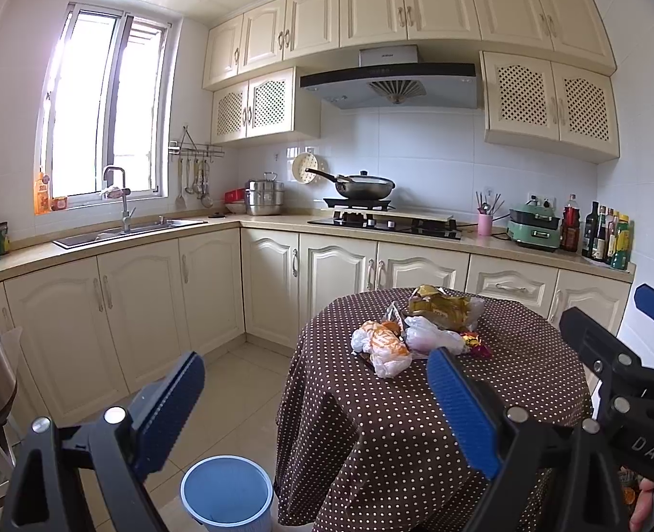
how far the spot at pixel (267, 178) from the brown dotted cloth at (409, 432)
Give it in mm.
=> around 1955 mm
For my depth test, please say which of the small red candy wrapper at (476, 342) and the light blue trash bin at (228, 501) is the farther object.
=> the light blue trash bin
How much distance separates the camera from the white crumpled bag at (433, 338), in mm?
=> around 438 mm
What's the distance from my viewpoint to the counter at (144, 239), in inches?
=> around 43.5 in
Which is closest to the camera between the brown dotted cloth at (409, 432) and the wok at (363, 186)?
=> the brown dotted cloth
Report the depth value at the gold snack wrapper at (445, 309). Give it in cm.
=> around 49.7 cm
